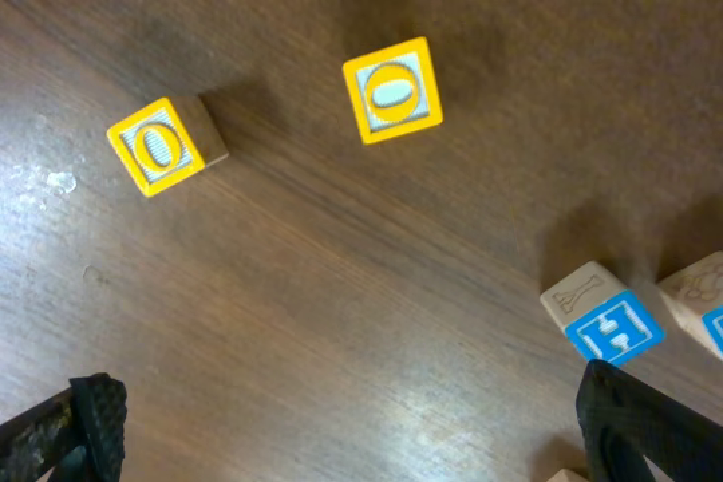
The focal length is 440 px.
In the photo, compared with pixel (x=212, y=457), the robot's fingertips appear higher.
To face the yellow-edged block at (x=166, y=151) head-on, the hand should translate 6.7 cm left and 2.9 cm up.
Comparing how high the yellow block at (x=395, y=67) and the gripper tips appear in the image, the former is higher.
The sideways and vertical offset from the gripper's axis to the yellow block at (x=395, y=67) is 2.1 cm right and 6.0 cm up.
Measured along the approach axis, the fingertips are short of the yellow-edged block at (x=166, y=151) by 9.8 cm.
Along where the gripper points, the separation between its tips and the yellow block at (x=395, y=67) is 9.3 cm.
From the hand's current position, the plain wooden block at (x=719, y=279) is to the right.
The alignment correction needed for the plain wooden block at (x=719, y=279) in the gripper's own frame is 16.1 cm right and 2.1 cm down.
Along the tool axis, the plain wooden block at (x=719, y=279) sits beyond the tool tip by 8.5 cm.
